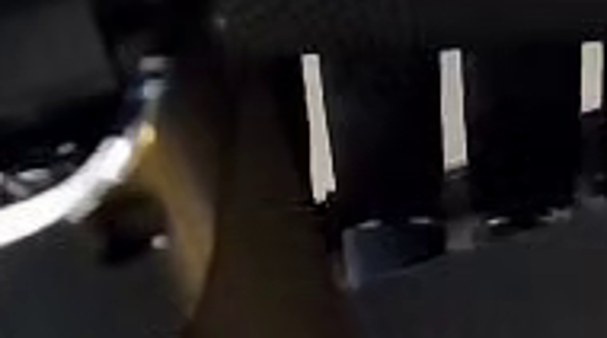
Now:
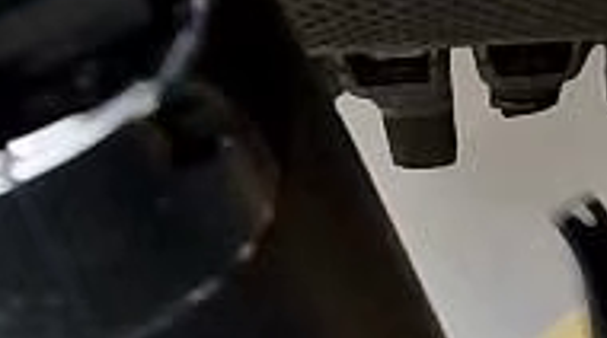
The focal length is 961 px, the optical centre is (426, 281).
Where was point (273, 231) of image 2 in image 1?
on the gripper
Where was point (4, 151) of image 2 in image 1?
moved
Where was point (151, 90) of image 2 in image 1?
moved
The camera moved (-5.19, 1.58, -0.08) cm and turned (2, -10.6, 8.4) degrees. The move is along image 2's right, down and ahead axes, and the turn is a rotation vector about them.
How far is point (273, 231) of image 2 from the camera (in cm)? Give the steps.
Same point in image 1: it moves with the camera, so can't triangulate
Depth ≈ 6.2 cm
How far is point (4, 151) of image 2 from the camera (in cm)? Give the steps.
Same point in image 1: it moved, so can't triangulate
Depth ≈ 6.0 cm
